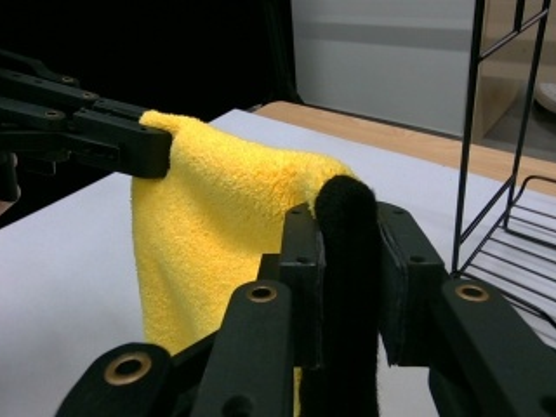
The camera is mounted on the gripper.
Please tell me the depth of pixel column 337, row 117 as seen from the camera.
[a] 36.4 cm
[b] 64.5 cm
[b] 64.5 cm
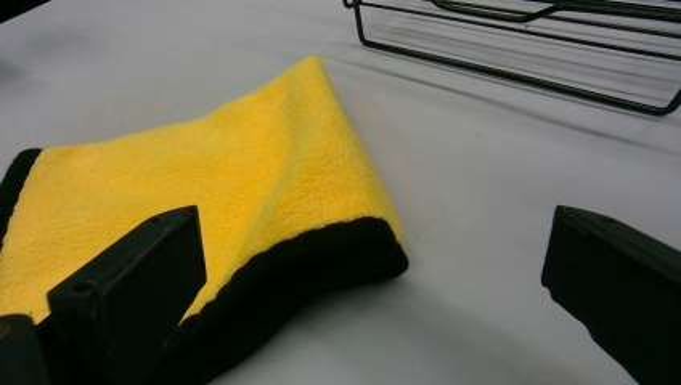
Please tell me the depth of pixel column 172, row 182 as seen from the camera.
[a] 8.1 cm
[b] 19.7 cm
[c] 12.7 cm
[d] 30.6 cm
[b] 19.7 cm
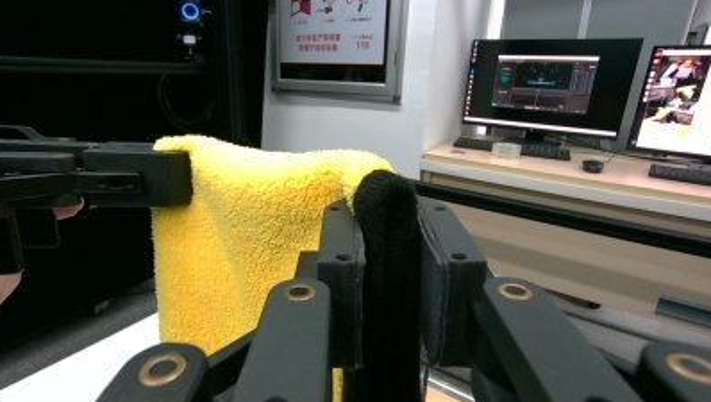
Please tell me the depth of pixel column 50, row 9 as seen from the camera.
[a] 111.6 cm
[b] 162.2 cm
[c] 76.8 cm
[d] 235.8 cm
[a] 111.6 cm
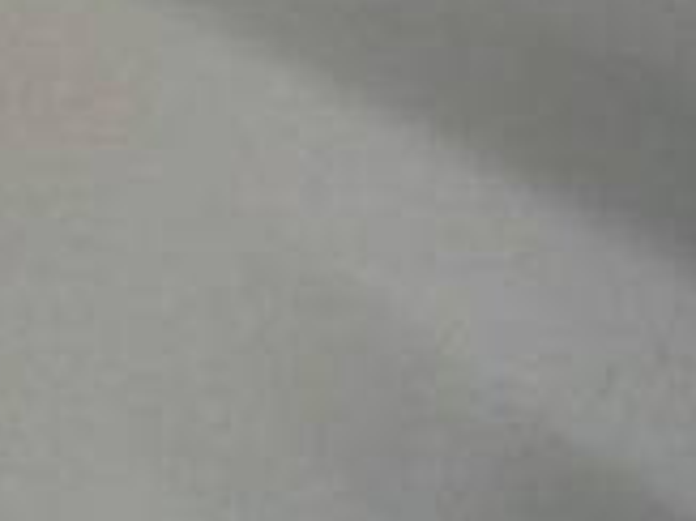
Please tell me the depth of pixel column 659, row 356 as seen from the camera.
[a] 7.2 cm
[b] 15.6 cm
[b] 15.6 cm
